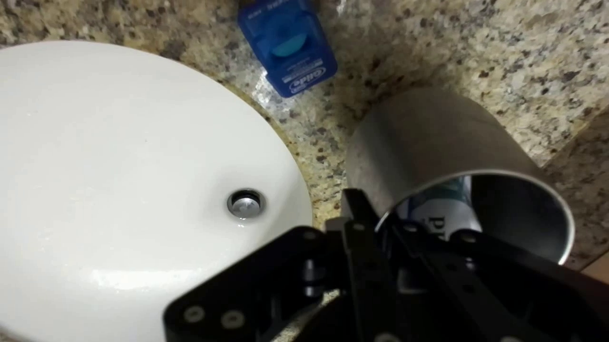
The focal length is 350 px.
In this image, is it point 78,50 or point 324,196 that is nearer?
point 78,50

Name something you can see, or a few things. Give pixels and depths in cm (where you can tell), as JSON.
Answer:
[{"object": "sink", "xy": [118, 166]}, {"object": "blue floss box", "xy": [289, 52], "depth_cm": 20.0}]

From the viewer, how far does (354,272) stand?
94mm

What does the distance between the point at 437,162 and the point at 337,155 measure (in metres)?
0.127

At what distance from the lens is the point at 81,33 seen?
198 mm

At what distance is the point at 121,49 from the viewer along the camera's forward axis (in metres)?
0.206

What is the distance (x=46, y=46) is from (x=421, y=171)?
8.58 inches

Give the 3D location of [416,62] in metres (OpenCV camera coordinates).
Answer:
(0.073, -0.072, 0.228)

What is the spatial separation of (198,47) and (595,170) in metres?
0.288

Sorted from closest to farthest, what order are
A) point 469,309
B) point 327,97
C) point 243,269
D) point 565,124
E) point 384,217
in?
point 469,309 < point 243,269 < point 384,217 < point 327,97 < point 565,124

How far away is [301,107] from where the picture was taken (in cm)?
23.8

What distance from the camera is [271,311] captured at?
0.103 meters

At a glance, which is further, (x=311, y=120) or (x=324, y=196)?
(x=324, y=196)

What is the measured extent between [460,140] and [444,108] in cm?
2.8

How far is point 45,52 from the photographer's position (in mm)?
206

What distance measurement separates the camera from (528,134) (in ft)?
0.887

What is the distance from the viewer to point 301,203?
28.9 cm

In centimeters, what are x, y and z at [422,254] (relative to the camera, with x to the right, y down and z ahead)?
(3.5, 2.4, 10.4)
